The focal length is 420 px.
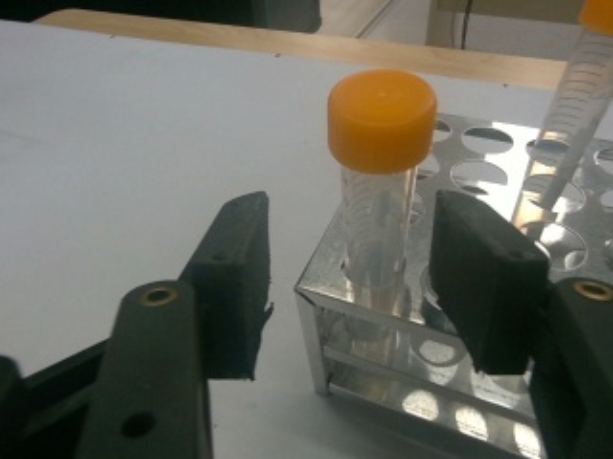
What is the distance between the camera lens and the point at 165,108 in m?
0.338

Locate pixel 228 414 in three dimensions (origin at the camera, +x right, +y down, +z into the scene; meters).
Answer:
(-0.031, 0.073, 0.166)

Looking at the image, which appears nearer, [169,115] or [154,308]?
[154,308]

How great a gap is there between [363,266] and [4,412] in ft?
0.256

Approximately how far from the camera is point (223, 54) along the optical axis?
39.8 cm

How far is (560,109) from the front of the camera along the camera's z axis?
0.433 feet

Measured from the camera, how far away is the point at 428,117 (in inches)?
3.04

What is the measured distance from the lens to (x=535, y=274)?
6.9 centimetres

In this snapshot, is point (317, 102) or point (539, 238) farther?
point (317, 102)

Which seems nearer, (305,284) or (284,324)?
(305,284)

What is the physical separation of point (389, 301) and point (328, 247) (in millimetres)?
26

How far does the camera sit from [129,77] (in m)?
0.380

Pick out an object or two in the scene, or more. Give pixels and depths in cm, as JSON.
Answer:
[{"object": "corner tube", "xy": [380, 192], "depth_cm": 8.7}]

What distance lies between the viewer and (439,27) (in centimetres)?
140.7

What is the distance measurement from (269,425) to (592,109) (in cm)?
15.7

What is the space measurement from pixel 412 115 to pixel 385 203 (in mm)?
21

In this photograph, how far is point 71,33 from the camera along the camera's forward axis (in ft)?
1.530

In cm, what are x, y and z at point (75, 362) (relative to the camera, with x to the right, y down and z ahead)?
(-3.8, 2.2, 6.9)
